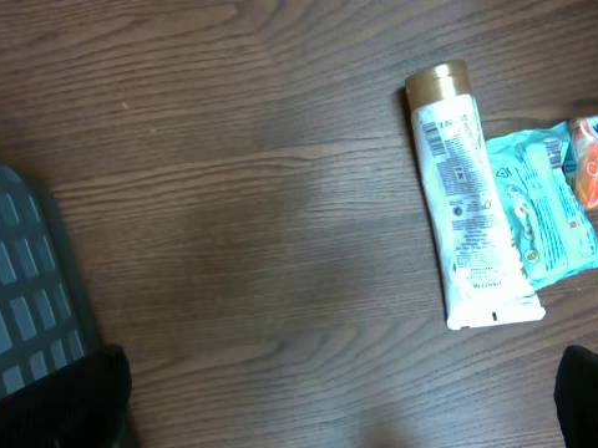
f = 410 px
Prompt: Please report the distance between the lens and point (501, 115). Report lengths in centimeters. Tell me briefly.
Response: Approximately 32.6cm.

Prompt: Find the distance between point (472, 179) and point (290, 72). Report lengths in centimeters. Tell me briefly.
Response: 17.0cm or so.

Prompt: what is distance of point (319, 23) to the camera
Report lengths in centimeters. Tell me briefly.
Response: 33.2cm from the camera.

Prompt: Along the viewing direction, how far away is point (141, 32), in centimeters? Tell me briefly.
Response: I'd say 34.2cm.

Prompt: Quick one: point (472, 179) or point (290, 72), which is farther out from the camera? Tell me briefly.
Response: Point (290, 72), I'd say.

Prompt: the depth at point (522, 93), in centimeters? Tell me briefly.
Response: That's 32.4cm.

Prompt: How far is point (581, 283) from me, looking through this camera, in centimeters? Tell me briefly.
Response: 33.2cm, roughly.

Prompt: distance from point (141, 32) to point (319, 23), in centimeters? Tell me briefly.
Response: Looks like 14.6cm.

